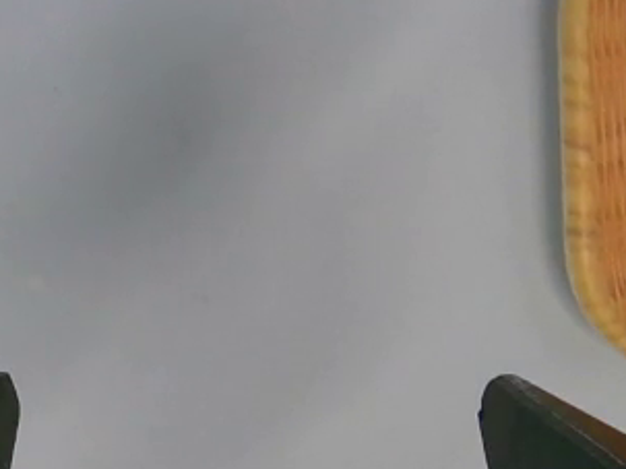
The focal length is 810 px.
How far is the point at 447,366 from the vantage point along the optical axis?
1.095ft

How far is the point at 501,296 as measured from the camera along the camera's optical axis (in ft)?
1.113

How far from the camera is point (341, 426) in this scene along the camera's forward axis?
0.320m

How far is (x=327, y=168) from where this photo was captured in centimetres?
31.1

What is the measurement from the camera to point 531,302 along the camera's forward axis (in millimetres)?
344

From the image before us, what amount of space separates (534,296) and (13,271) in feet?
0.686

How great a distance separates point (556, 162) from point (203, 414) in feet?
0.578

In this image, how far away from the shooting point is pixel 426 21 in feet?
1.048

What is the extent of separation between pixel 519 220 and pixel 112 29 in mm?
177

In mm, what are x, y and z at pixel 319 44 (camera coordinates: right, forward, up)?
(1, 306, 71)

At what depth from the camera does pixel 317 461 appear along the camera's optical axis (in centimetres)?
31.8

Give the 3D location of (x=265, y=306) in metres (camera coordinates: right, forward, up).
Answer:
(-0.019, 0.306, -0.027)

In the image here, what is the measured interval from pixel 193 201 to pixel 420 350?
111 millimetres

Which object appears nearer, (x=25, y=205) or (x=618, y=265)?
(x=25, y=205)

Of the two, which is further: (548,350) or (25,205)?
(548,350)

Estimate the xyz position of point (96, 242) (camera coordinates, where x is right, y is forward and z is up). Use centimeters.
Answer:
(-7.8, 28.4, -0.2)

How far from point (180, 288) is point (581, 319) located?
0.572ft

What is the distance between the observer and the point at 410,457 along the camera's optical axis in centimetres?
33.1

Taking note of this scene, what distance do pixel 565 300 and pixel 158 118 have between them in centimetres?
18.6

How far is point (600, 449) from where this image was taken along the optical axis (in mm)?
105
